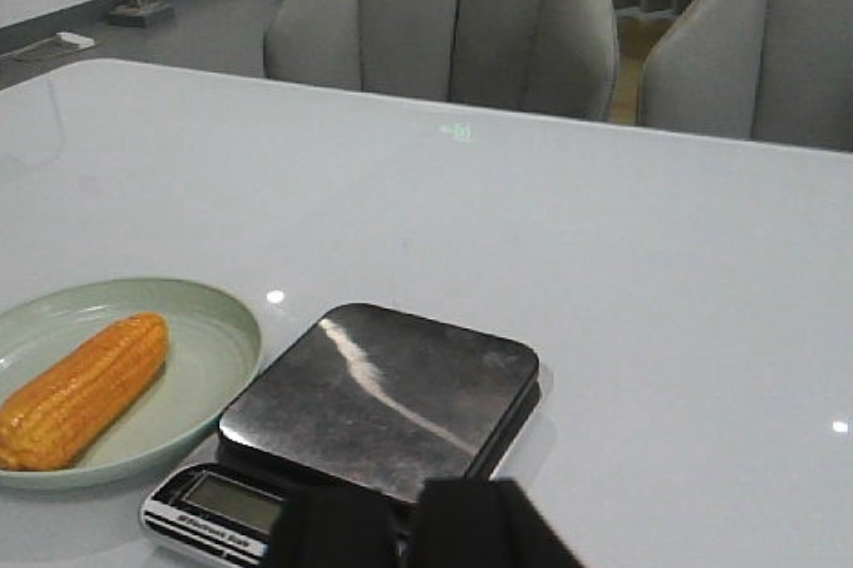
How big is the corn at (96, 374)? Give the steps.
True size ~ 13.0 cm
Edges: (2, 469), (157, 314)
Size in pixels = sqrt((157 - 2)**2 + (469 - 314)**2) = 219 px
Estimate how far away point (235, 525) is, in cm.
41.9
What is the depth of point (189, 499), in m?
0.435
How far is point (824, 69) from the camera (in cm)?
104.1
